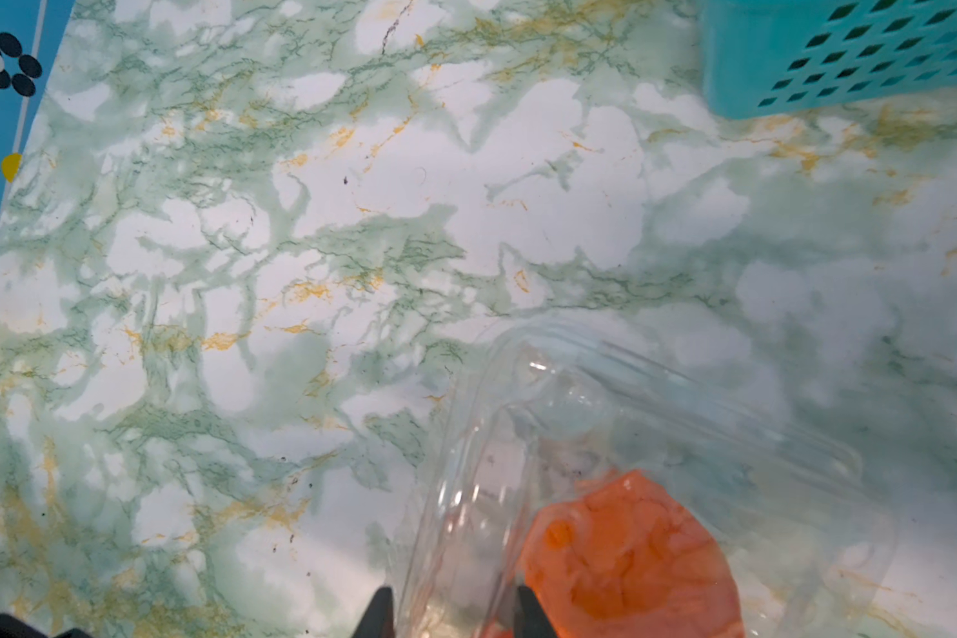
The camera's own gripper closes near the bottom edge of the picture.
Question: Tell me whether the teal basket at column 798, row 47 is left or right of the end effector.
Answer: right

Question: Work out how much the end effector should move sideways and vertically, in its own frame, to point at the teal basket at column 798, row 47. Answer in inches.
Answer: right 4.8; up 4.5

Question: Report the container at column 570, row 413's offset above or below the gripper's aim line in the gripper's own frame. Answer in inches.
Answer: down 1.0

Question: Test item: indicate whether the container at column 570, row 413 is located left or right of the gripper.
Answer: right

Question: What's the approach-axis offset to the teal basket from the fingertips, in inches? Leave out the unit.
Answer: 4.6

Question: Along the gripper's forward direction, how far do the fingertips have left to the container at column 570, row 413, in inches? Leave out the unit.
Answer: 4.7

